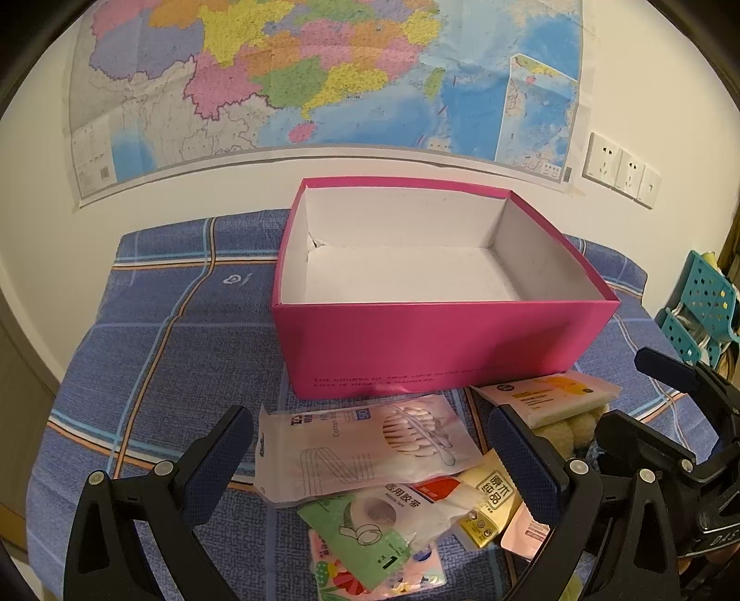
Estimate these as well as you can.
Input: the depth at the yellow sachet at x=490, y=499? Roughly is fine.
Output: About 15cm from the camera.
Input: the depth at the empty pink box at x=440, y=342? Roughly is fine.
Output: About 19cm from the camera.
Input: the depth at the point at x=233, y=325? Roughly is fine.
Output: About 28cm from the camera.
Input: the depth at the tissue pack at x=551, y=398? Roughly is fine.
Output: About 20cm from the camera.
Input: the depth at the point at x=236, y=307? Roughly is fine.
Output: About 30cm from the camera.
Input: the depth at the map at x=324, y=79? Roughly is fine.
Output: About 26cm from the camera.
